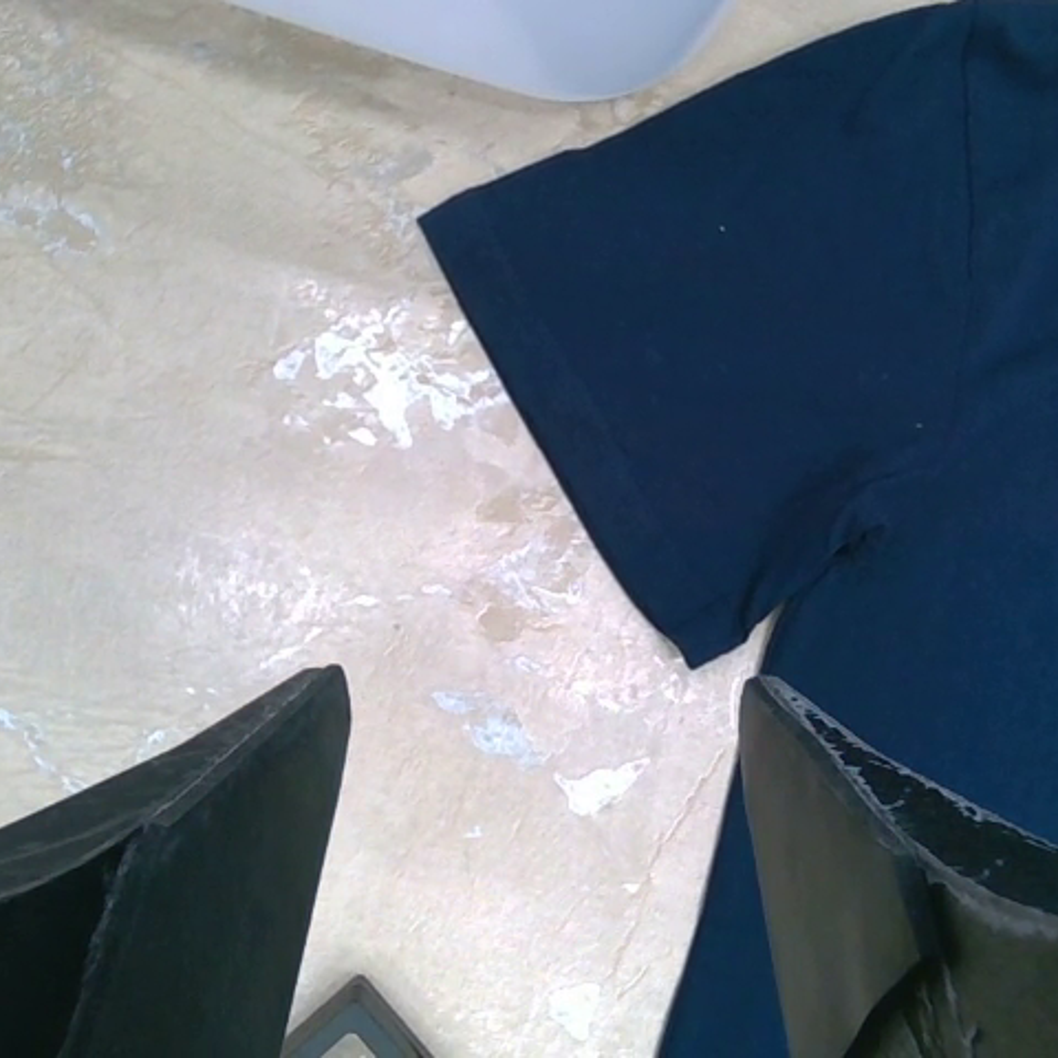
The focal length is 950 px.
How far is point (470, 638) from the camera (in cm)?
31.0
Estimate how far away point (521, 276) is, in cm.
31.8
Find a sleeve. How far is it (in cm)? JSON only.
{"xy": [710, 270], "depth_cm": 32.9}
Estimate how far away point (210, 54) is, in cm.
31.0
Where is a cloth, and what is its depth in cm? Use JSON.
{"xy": [995, 331], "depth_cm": 34.2}
